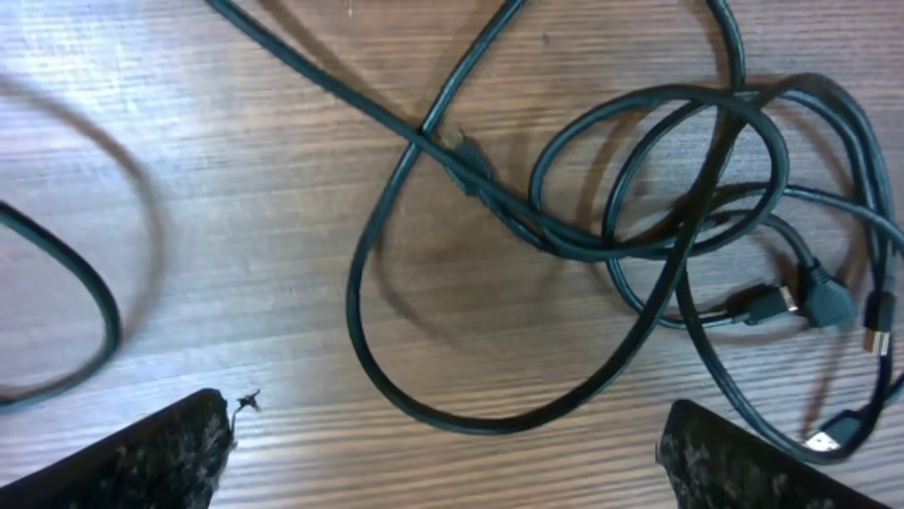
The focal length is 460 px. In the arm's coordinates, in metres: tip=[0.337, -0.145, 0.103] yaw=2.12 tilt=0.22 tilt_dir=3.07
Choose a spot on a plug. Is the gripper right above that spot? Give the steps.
Plug: pixel (824, 294)
Spot straight below the gripper: (417, 260)
Gap right in the image ≈ 0.205 m
Gap up in the image ≈ -0.022 m
Image right, in the arm's axes = (cos(yaw), sin(yaw)) = (cos(2.12), sin(2.12)) = (-0.522, 0.853)
Image up, in the arm's axes = (-sin(yaw), cos(yaw)) = (-0.853, -0.522)
Move = gap right × image right + gap up × image up = 0.205 × (-0.522, 0.853) + (-0.022) × (-0.853, -0.522) = (-0.088, 0.186) m
Goal = tip + move = (0.337, -0.145) + (-0.088, 0.186) = (0.249, 0.041) m
Distance to move = √((-0.088)² + 0.186²) = 0.206 m
Lined up (within 0.02 m)? 0.206 ≥ 0.02, so no
